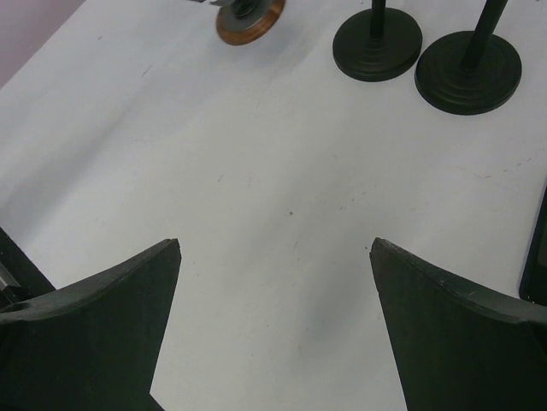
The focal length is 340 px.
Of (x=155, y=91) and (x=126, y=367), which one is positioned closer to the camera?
(x=126, y=367)

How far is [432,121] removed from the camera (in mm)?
386

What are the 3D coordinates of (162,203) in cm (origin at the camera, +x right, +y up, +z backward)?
(-14.8, 0.6, -43.1)

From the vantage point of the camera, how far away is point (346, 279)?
1.144 feet

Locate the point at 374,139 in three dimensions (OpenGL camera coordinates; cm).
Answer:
(11.5, 8.1, -39.5)

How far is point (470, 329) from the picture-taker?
0.237ft

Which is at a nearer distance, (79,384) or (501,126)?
(79,384)

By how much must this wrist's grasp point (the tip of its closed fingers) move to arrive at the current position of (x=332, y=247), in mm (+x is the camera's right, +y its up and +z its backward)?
(61, -26, -214)

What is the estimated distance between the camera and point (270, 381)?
332 millimetres

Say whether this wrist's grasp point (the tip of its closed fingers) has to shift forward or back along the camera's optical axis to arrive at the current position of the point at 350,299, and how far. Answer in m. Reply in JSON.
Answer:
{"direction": "forward", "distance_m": 0.192}

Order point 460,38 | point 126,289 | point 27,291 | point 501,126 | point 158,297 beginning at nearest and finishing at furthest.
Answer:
1. point 126,289
2. point 158,297
3. point 501,126
4. point 460,38
5. point 27,291

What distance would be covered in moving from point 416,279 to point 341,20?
466mm

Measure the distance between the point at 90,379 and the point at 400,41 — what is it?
461 millimetres

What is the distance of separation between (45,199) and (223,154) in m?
0.275

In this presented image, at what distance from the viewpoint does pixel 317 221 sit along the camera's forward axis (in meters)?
0.377

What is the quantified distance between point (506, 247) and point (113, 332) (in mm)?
357

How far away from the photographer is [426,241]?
0.343 meters

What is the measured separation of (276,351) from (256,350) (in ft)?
0.069

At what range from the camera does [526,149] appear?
0.352m

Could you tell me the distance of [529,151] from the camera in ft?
1.149

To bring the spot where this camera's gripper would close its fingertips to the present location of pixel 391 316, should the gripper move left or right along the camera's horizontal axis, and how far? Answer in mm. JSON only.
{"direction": "right", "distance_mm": 44}

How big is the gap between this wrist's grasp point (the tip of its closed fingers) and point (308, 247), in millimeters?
225

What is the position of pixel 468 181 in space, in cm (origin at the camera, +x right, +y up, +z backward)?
(20.4, 2.9, -35.4)

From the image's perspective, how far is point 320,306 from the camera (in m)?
0.346

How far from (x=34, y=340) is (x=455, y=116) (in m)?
0.426

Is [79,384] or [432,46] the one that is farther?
[432,46]

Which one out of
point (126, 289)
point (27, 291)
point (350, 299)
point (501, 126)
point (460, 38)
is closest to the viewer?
point (126, 289)
